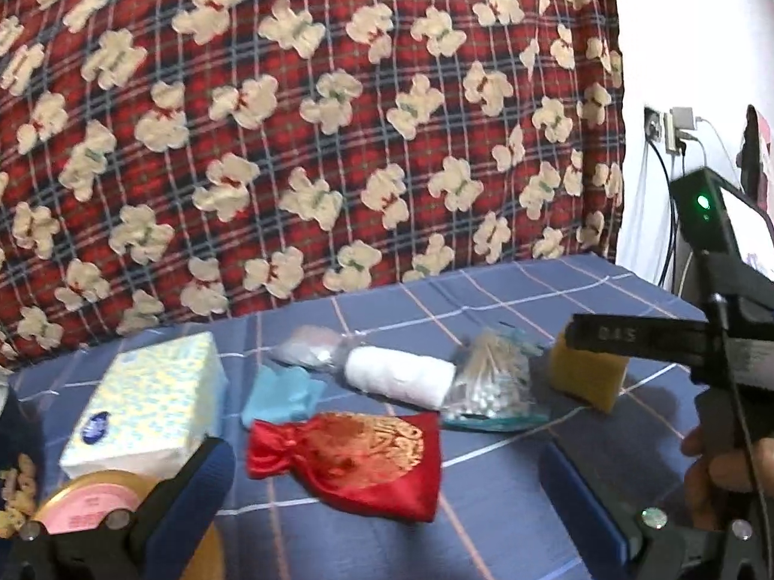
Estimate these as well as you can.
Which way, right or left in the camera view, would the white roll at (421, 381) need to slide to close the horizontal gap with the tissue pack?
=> left
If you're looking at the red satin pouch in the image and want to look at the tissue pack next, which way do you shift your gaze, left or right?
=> left
